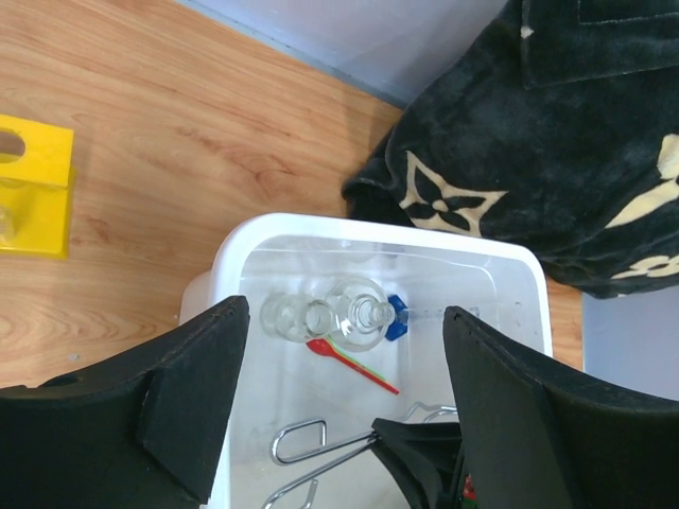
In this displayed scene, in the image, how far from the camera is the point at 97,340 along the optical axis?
1.118ft

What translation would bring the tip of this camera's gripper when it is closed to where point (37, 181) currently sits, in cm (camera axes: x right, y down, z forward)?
(-19.0, -6.6, 10.4)

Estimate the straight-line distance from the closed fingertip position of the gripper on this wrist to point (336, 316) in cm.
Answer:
26.8

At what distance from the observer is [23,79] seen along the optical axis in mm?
331

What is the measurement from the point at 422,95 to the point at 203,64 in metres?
0.229

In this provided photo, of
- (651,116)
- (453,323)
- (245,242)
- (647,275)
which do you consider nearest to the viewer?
(453,323)

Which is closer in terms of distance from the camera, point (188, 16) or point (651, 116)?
point (651, 116)

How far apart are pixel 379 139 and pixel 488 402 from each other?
484 millimetres

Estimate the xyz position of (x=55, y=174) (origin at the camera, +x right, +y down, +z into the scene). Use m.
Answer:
(-0.183, -0.053, 0.259)

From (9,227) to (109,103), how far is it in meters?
0.139

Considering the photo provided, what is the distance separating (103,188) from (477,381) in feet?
1.181

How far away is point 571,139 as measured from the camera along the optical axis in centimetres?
38.4

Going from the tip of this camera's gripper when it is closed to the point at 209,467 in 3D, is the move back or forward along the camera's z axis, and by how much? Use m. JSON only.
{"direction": "back", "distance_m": 0.037}

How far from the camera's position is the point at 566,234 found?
1.581 feet

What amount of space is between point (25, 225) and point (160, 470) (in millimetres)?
314

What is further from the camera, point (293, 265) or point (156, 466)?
point (293, 265)

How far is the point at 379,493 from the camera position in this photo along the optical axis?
19.07 inches

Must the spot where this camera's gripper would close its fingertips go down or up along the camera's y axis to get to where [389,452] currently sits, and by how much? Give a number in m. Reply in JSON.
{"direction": "down", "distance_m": 0.136}

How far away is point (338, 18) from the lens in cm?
44.9

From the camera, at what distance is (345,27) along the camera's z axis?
46.2cm

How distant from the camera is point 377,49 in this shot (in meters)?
0.498

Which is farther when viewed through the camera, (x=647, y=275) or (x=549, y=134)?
(x=647, y=275)

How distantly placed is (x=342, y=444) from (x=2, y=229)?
36.9 centimetres

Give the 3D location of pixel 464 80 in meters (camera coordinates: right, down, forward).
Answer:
(0.120, -0.181, 0.417)

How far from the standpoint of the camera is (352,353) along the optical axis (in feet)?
1.574

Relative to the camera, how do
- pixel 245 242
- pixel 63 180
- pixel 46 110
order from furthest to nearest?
pixel 46 110 > pixel 63 180 > pixel 245 242

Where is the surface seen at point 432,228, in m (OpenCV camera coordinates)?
(0.111, -0.038, 0.537)
